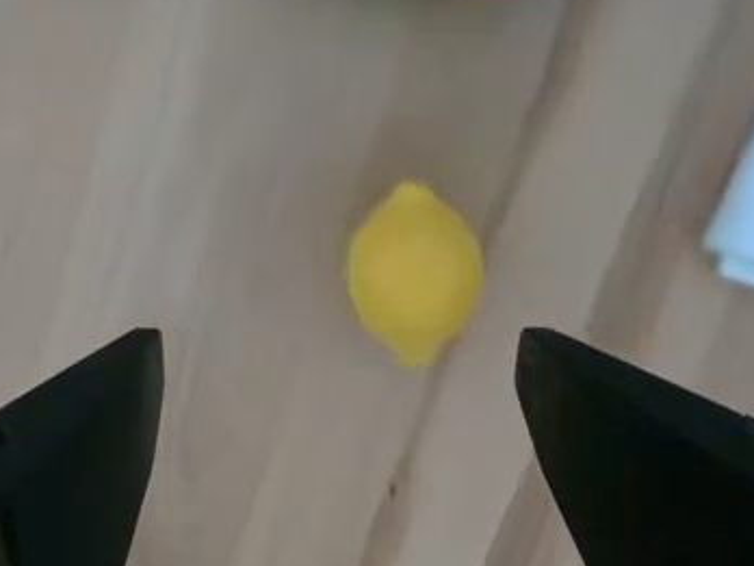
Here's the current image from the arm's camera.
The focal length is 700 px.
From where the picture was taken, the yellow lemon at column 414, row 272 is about 0.21 metres away.
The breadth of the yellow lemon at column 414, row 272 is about 0.05 metres.
